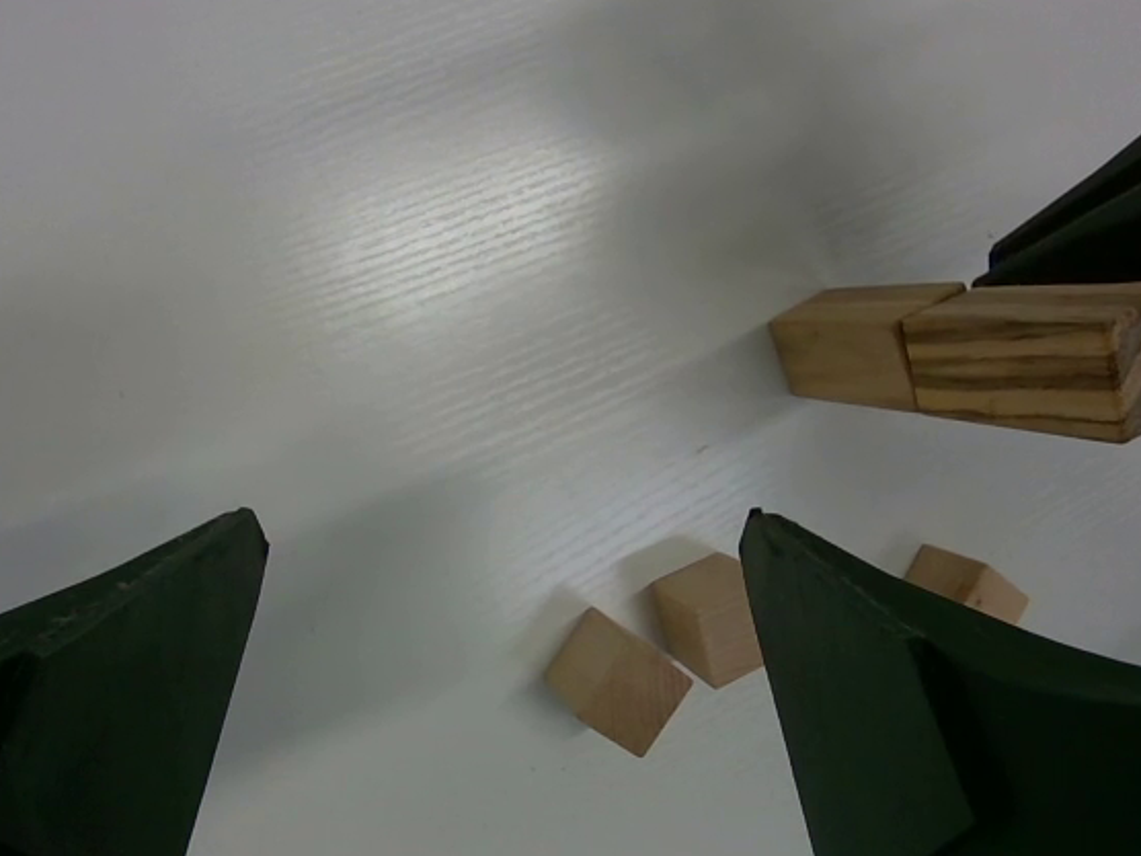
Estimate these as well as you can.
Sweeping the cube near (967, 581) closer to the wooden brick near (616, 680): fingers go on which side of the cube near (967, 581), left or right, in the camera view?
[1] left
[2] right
[2] right
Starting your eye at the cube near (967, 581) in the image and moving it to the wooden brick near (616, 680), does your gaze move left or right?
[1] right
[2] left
[2] left
